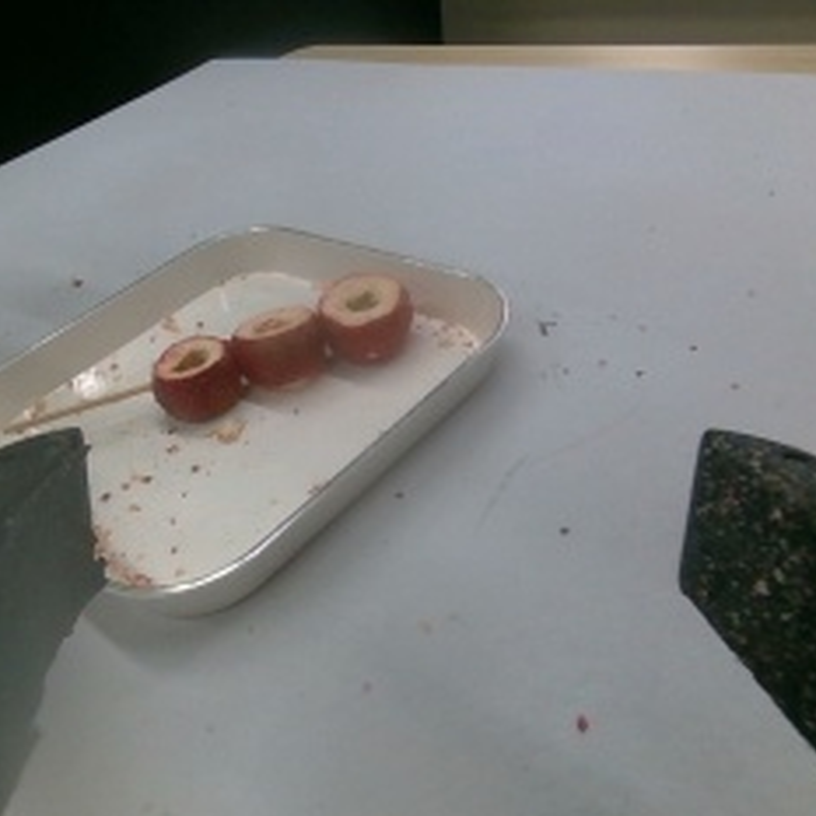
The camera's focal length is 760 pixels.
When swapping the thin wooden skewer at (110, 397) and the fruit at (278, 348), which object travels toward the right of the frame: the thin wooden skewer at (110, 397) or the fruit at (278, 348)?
The thin wooden skewer.
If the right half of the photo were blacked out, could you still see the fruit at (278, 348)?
Yes.
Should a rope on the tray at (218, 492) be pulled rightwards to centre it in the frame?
Yes.
